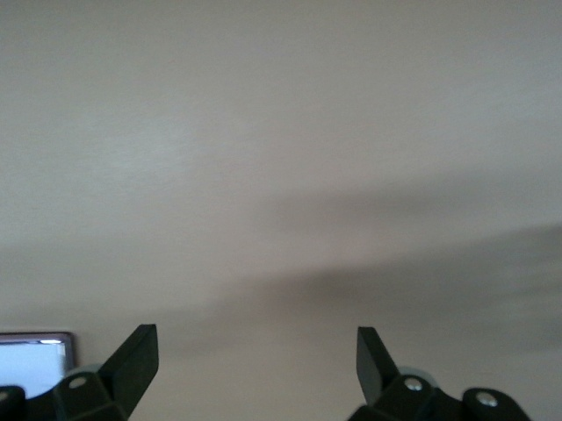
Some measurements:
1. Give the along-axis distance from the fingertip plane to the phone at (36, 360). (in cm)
11.2 cm
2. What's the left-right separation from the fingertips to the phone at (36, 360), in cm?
19.5 cm to the left
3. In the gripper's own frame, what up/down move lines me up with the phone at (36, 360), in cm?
7.8 cm down
